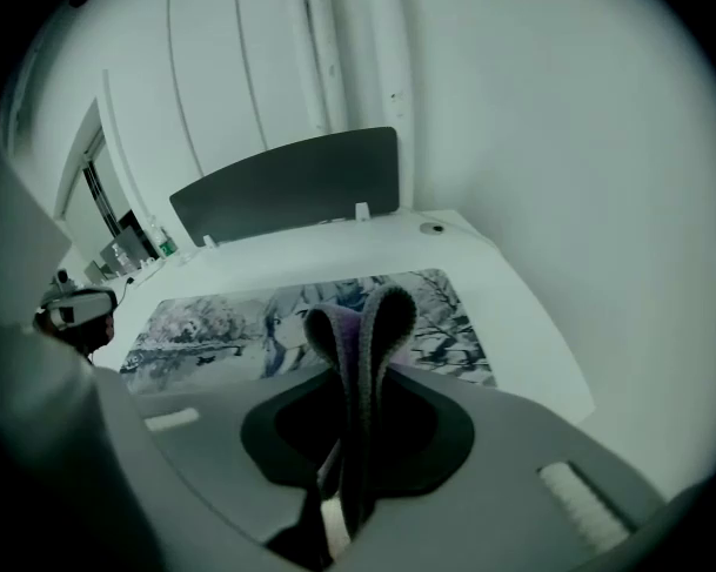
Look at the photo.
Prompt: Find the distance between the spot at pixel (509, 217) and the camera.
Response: 0.364 m.

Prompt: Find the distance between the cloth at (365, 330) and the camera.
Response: 0.084 m.

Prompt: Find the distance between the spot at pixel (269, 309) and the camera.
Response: 0.316 m.

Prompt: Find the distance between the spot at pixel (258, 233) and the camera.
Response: 0.565 m.

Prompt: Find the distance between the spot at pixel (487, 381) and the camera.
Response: 0.175 m.

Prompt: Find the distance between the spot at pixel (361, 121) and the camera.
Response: 0.416 m.

